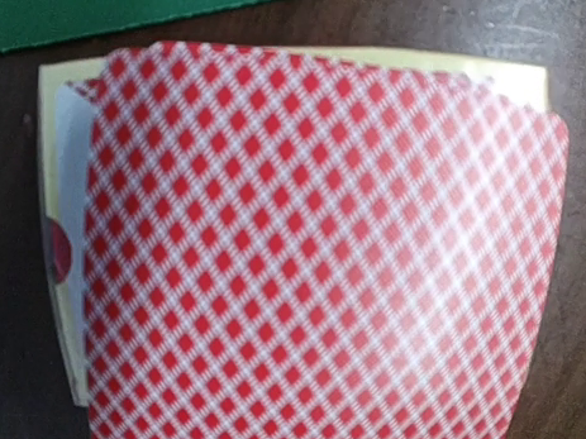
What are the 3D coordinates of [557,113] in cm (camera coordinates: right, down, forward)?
(6.3, -2.5, 8.6)

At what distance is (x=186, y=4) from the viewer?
0.077 meters

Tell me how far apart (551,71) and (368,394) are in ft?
0.274

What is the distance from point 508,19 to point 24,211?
0.392 feet

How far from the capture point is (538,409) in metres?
0.101

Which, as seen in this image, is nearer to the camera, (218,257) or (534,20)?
(218,257)

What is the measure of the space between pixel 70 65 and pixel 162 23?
25 mm

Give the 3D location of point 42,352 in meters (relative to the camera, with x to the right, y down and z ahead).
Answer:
(-0.063, 0.033, 0.091)

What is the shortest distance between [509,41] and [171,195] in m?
0.082

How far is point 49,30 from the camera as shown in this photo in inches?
2.99

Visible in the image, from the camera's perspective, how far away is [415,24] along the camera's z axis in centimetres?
8.2

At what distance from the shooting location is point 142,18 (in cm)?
7.7

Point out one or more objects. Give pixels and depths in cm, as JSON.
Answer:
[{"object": "pink-backed playing card", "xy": [322, 287], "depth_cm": 5.1}]

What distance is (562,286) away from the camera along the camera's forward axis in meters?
0.094

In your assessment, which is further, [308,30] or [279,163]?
[308,30]

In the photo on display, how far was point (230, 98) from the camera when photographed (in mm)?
47

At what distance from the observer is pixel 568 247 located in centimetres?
9.2
